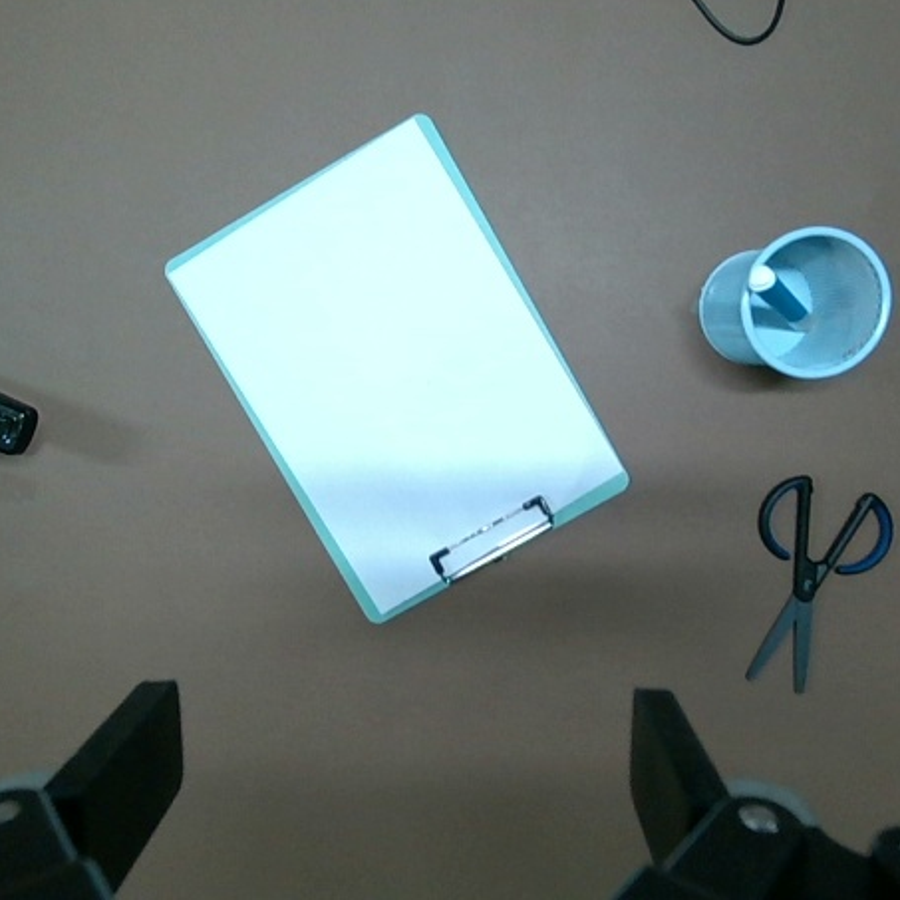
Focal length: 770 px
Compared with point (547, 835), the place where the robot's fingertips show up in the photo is higher.
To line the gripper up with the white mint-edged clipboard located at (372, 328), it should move 52 mm left and 84 mm up.
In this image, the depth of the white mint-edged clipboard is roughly 558 mm.
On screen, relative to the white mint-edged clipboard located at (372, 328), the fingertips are lower.
